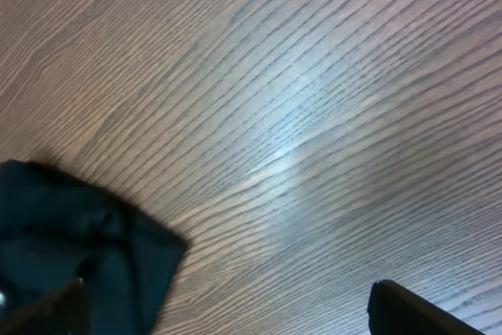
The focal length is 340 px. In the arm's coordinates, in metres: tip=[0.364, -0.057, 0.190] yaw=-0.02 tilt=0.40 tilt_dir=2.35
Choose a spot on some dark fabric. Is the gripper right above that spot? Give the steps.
Dark fabric: at (67, 232)
Where the gripper would land: (299, 179)
Error right in the picture ≈ -0.228 m
Error up in the picture ≈ -0.065 m
Picture right, in the arm's axes = (cos(yaw), sin(yaw)) = (cos(-0.02), sin(-0.02)) = (1.000, -0.020)
Picture up, in the arm's axes = (-sin(yaw), cos(yaw)) = (0.020, 1.000)
Move = error right × picture right + error up × picture up = -0.228 × (1.000, -0.020) + (-0.065) × (0.020, 1.000) = (-0.229, -0.060) m
New position = tip + move = (0.364, -0.057) + (-0.229, -0.060) = (0.135, -0.117) m
Length of the move = √((-0.229)² + (-0.060)²) = 0.237 m
Lined up (within 0.02 m)? 0.237 ≥ 0.02, so no
